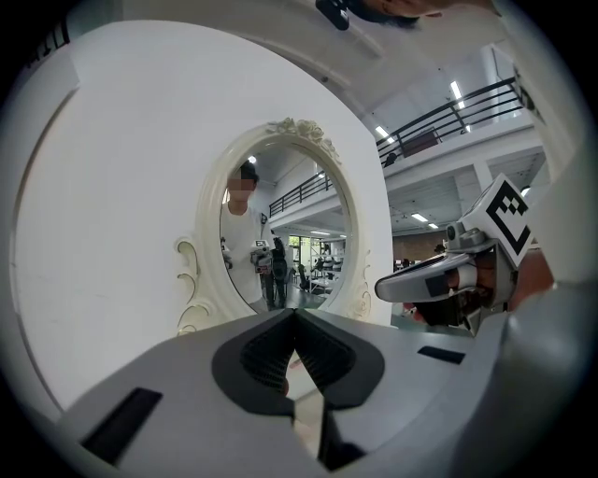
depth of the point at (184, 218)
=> About 23.6 cm from the camera.
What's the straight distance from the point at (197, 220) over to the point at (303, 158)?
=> The distance is about 38.0 cm.
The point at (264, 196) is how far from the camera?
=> Estimated at 37.5 cm.
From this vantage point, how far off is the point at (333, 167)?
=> The camera is 48.5 cm from the point at (333, 167).
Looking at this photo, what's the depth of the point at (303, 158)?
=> 44.3 cm, roughly.
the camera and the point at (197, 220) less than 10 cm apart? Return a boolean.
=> false
